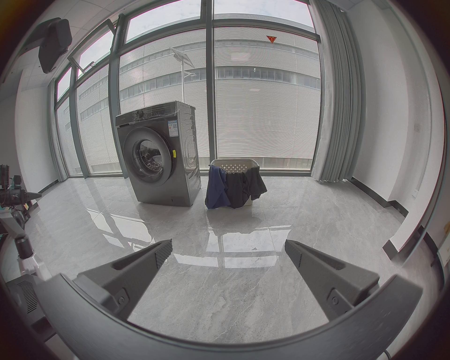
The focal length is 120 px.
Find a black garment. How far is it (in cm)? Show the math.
Position in the image: (247, 184)
Edges: (225, 192), (263, 181)
Size in pixels = sqrt((263 - 225)^2 + (192 - 181)^2) = 40 px
Physical size ≈ 29.1 cm
Distance = focal length * physical size / size in pixels = 120 * 29.1 / 40 = 87.3 cm
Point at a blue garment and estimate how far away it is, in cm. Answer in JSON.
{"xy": [216, 198], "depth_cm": 89.8}
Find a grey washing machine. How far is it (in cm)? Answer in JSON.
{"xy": [157, 135], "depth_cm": 72.2}
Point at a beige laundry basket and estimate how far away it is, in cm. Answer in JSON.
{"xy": [232, 165], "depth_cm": 112.6}
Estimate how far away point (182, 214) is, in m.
0.953
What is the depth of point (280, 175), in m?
1.612
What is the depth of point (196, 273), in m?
0.523
